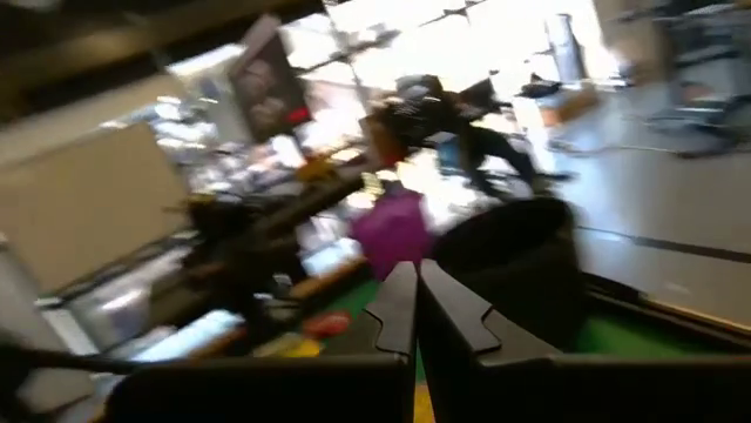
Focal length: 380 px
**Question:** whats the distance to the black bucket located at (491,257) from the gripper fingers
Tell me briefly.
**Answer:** My estimate: 42.0 cm.

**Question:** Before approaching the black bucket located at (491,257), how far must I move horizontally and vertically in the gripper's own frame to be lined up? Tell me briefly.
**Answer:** The gripper should go 13.2 cm right and 17.8 cm down.

